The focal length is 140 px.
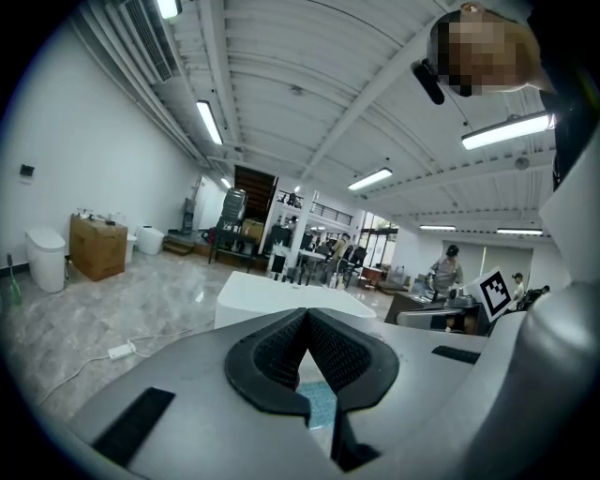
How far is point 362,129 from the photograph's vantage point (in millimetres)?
1701

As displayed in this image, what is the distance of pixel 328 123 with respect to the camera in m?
1.784

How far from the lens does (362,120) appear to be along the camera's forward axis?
1.528 m

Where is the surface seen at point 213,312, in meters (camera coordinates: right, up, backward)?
(-1.092, -0.873, -1.406)

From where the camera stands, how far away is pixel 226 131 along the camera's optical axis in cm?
232.6

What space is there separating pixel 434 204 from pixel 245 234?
482.8 cm

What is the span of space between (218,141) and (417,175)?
3896mm

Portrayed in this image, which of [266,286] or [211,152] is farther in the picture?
[211,152]

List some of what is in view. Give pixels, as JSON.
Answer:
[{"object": "mat", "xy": [317, 406]}]

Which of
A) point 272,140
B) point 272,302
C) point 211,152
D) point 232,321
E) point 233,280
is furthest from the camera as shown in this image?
point 211,152

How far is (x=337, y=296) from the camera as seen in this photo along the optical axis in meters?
1.616

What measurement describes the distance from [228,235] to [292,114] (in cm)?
269.9

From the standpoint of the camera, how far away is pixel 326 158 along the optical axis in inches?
108.90

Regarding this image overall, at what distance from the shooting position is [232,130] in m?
2.062

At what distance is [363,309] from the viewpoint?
4.475 ft

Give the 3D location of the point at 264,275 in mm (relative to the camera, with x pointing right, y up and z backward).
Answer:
(-979, -871, -3322)

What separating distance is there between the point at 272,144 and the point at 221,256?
9.630 ft

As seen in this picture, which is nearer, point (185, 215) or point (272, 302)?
point (272, 302)
